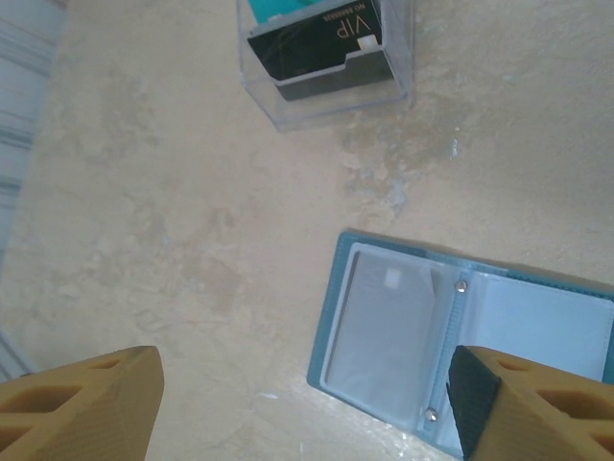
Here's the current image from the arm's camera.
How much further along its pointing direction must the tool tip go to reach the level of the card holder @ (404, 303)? around 4 inches
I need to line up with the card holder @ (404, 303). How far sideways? 2 inches to the right
